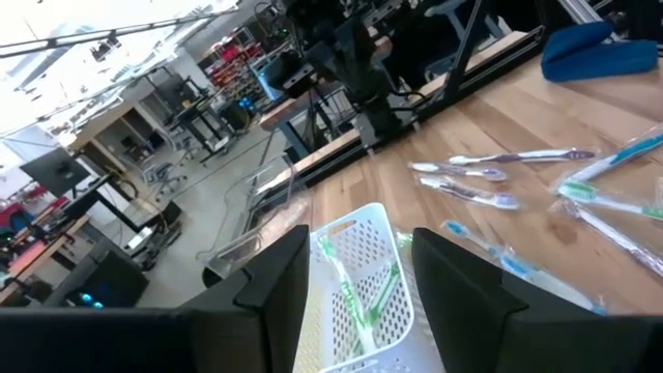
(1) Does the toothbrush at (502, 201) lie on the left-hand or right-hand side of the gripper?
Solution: right
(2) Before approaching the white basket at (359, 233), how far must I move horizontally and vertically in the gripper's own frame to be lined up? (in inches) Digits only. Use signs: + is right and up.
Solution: [0.9, -5.7]
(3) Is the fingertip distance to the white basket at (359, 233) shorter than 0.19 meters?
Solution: No.
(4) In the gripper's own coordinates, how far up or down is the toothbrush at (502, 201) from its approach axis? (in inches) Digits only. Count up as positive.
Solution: -3.8
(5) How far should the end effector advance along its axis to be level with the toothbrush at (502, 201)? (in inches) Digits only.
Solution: 11.0
